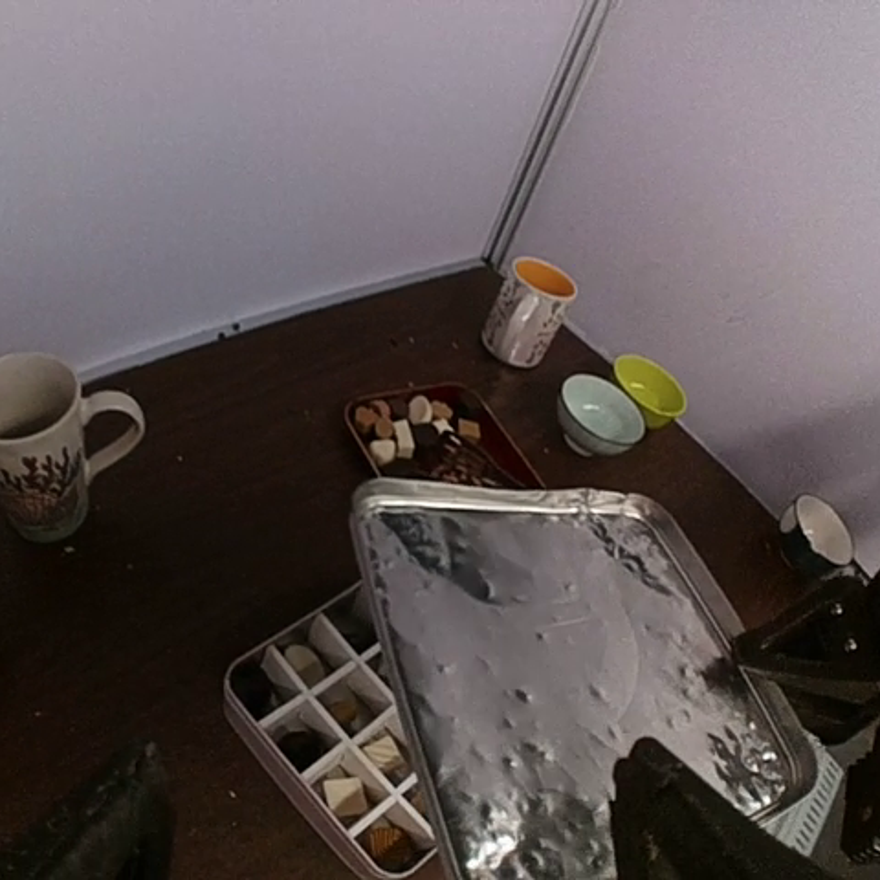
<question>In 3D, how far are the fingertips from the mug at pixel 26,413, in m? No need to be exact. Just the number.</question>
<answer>0.44</answer>
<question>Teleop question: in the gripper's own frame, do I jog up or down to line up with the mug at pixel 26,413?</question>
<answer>down</answer>
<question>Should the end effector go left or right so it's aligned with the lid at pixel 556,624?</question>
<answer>right</answer>
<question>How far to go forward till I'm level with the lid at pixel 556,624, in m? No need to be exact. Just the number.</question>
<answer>0.13</answer>
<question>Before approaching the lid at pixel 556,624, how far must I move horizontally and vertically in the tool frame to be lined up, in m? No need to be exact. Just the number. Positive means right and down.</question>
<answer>[0.07, 0.07]</answer>
